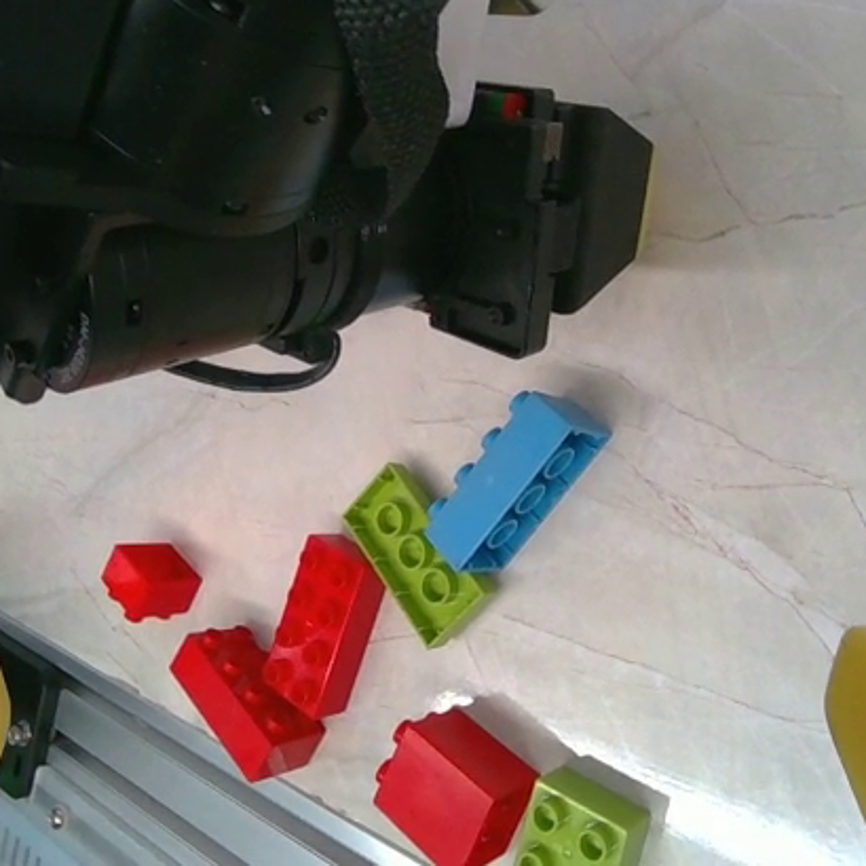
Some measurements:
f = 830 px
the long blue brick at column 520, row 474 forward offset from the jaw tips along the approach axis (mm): 156
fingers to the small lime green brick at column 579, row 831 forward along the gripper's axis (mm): 91
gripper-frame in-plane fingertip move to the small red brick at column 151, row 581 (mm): 114 to the left, 179 down
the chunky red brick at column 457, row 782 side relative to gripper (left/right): right
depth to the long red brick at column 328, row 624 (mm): 315
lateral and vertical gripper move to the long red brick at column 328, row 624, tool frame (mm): 29 to the left, 156 down
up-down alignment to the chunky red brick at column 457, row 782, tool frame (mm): 163 down
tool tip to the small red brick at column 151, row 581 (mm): 305
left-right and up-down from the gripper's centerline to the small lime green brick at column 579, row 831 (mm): 52 to the right, 162 down
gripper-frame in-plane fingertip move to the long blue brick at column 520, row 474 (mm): 36 to the right, 78 down
